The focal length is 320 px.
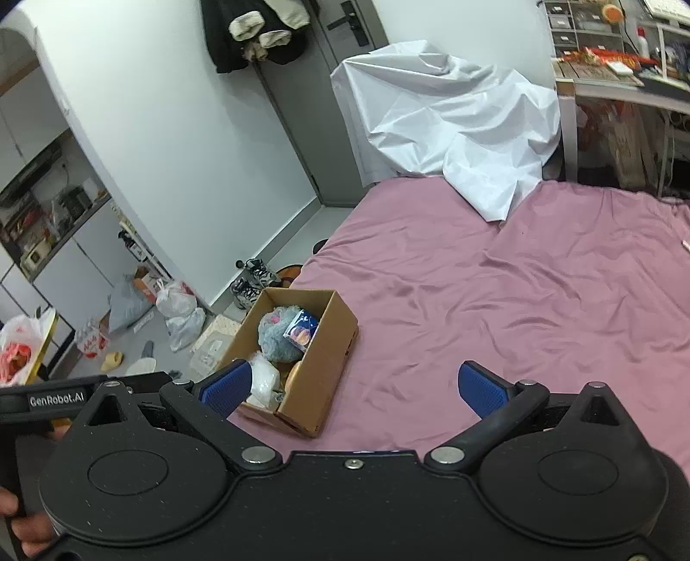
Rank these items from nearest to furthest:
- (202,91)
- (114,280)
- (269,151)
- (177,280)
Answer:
(202,91) → (177,280) → (269,151) → (114,280)

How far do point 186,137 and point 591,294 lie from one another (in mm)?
1511

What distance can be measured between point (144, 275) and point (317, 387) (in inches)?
67.28

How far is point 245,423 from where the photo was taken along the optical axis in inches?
17.87

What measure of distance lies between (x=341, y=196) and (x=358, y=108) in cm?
98.9

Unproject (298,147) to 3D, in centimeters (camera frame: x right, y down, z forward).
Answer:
(-30.6, -75.6, 166.4)

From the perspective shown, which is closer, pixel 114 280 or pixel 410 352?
pixel 410 352

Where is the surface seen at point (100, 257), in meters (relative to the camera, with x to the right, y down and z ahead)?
(-1.868, -0.197, 1.833)

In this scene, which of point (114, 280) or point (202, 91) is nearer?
point (202, 91)

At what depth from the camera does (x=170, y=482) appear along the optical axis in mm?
42

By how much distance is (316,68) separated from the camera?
1201mm

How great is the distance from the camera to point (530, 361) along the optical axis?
0.34m

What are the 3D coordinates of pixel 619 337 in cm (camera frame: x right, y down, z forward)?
(33.5, 6.7, 30.0)

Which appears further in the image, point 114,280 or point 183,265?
point 114,280

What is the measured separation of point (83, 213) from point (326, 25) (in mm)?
2172

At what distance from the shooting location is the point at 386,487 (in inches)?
1.90

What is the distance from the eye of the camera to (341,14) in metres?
0.93

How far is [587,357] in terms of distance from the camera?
0.995ft

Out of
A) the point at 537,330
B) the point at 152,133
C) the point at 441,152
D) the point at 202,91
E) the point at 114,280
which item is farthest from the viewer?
the point at 114,280

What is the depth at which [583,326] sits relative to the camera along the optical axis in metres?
0.34

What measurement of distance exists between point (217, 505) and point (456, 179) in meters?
0.74

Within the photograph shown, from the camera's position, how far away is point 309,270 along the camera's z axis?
2.204ft

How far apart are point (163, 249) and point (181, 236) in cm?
10.5
